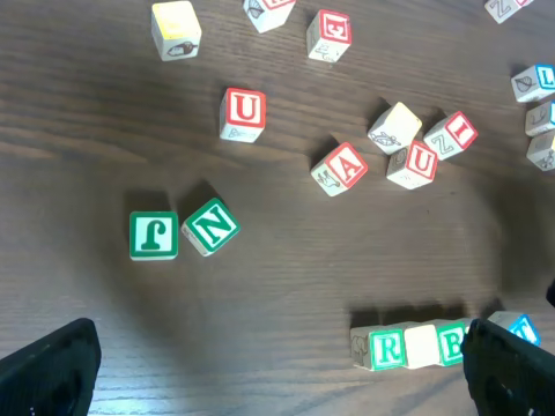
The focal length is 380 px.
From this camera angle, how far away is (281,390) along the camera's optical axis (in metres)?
0.284

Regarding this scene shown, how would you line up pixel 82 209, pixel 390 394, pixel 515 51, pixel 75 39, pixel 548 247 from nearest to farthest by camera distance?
pixel 82 209
pixel 75 39
pixel 390 394
pixel 548 247
pixel 515 51

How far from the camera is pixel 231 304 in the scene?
285 millimetres

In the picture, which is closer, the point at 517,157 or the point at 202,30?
the point at 202,30

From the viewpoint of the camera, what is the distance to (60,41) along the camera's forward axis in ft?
0.928

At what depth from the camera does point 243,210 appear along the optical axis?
0.992 ft

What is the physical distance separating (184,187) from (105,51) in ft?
0.406

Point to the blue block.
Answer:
(520,331)

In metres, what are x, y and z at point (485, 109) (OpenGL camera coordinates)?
(0.231, 0.110, -0.416)

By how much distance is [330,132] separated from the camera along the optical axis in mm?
344

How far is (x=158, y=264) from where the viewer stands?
274 mm

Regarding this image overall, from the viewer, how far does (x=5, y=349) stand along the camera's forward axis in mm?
234

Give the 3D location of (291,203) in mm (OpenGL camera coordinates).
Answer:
(12, 3, -317)

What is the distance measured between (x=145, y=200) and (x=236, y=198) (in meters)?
0.070

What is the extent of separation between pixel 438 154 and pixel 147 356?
0.317 meters

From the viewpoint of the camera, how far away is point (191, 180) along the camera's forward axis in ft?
0.963

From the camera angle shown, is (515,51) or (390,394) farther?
(515,51)

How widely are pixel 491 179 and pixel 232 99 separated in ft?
0.952
